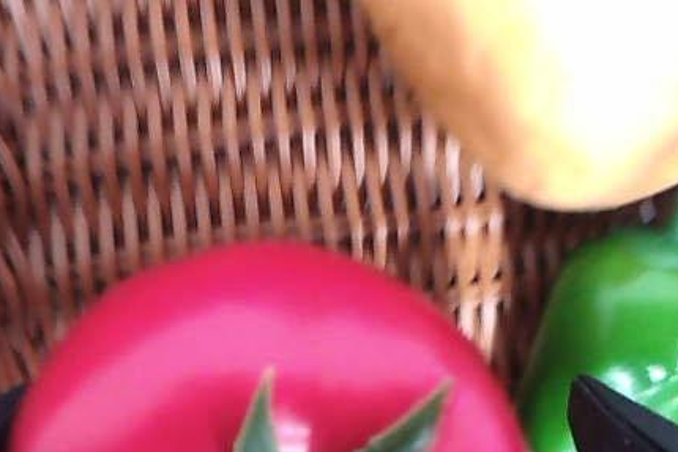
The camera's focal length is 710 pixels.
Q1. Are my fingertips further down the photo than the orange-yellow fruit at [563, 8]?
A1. yes

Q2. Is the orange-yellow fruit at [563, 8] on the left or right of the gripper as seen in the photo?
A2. right

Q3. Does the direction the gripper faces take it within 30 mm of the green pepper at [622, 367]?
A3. no

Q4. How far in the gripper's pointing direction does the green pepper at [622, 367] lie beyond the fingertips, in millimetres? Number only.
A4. 12

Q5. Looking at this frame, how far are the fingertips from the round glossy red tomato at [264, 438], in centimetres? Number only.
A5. 3.2

